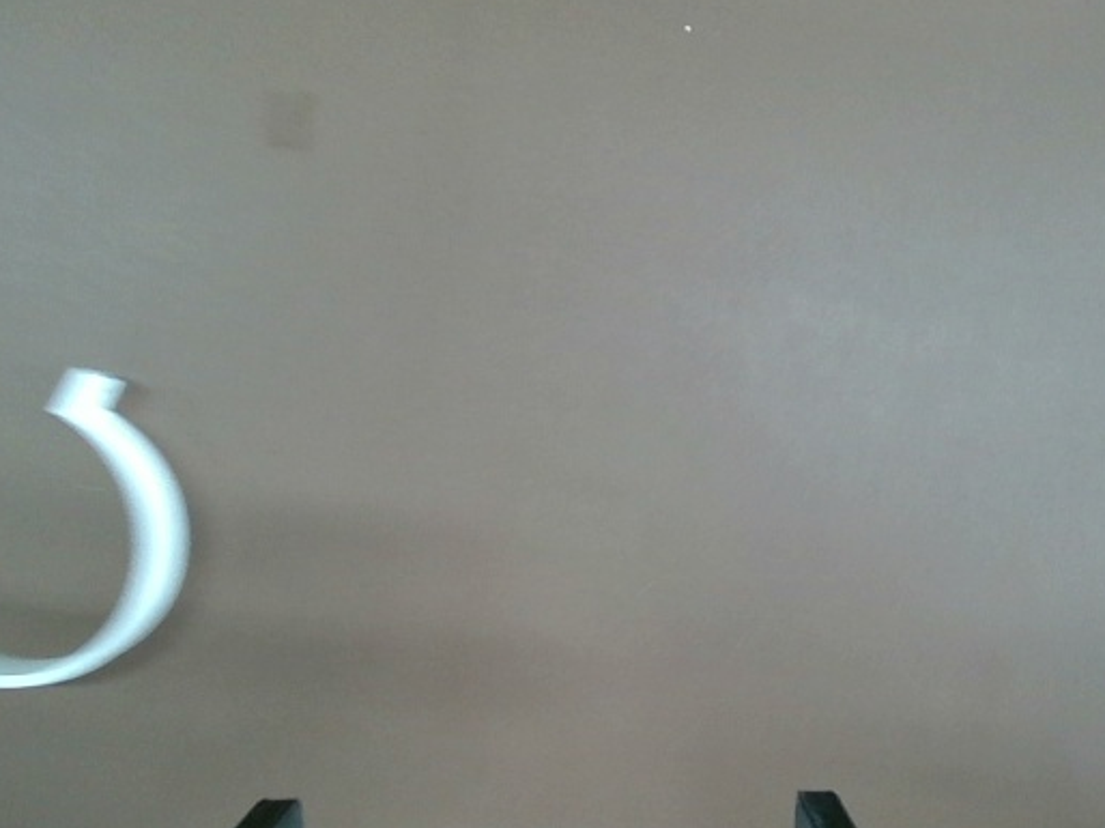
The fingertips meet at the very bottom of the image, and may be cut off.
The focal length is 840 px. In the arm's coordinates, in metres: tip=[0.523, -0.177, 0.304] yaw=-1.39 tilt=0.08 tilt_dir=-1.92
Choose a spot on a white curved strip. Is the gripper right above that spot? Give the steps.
White curved strip: pixel (87, 394)
Where the gripper would land: (553, 541)
Error right in the image: about -0.245 m
Error up in the image: about 0.088 m
Image right, in the arm's axes = (cos(yaw), sin(yaw)) = (cos(-1.39), sin(-1.39)) = (0.180, -0.984)
Image up, in the arm's axes = (-sin(yaw), cos(yaw)) = (0.984, 0.180)
Move = error right * image right + error up * image up = -0.245 * (0.180, -0.984) + 0.088 * (0.984, 0.180) = (0.042, 0.257) m
Goal = tip + move = (0.523, -0.177) + (0.042, 0.257) = (0.565, 0.080) m
Distance to move = sqrt(0.042^2 + 0.257^2) = 0.260 m
Lined up (within 0.02 m)? 0.260 >= 0.02, so no
